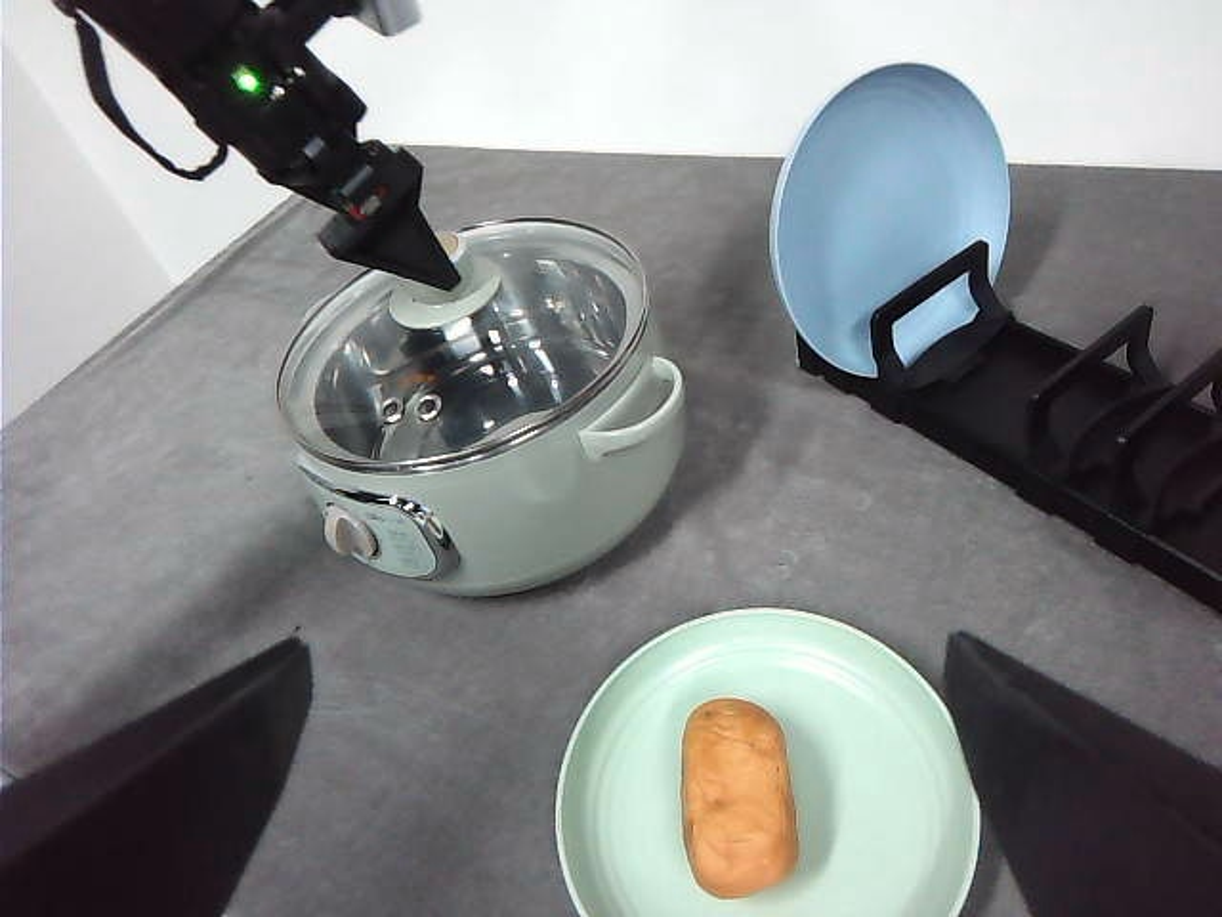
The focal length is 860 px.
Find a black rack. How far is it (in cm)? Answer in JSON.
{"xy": [1075, 447], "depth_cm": 51.1}
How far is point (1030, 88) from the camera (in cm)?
73.2
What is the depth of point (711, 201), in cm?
84.7
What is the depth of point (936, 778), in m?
0.42
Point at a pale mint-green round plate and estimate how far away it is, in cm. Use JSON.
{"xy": [888, 810], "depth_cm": 41.3}
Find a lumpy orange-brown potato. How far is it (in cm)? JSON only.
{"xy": [739, 820], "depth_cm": 38.0}
